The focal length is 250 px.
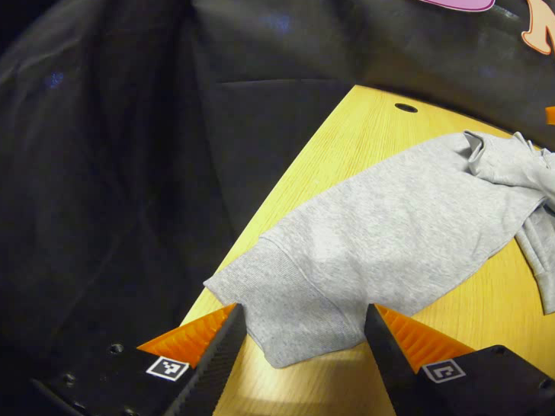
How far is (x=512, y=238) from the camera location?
0.561 ft

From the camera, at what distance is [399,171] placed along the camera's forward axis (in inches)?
9.96

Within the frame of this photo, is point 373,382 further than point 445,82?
No

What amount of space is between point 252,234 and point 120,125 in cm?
32.5

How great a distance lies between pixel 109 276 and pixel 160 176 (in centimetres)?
25.2

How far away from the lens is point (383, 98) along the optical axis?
0.491 metres

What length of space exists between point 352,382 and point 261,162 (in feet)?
2.117

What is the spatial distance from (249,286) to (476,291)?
18.5 cm

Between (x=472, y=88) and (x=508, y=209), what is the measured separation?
45.5cm

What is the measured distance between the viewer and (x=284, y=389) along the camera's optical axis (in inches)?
4.18

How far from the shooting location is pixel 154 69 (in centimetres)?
34.3

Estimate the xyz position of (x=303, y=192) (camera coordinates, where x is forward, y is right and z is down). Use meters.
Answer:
(0.245, 0.026, -0.018)

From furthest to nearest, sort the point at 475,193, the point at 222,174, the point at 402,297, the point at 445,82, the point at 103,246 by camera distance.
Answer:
the point at 222,174 → the point at 445,82 → the point at 103,246 → the point at 475,193 → the point at 402,297

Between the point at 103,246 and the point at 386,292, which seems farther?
the point at 103,246

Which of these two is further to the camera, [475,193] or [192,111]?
[192,111]

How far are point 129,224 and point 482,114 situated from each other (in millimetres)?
870

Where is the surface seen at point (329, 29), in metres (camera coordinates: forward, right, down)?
(0.428, 0.106, -0.491)

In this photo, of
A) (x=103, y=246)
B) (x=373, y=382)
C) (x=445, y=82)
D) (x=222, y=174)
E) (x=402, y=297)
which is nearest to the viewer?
(x=373, y=382)

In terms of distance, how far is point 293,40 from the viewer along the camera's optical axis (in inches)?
17.68

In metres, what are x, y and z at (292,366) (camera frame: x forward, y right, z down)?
(0.118, 0.005, 0.108)

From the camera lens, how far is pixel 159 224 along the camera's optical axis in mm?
494

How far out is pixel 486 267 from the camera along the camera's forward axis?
0.514 ft

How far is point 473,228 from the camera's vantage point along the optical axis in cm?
18.1
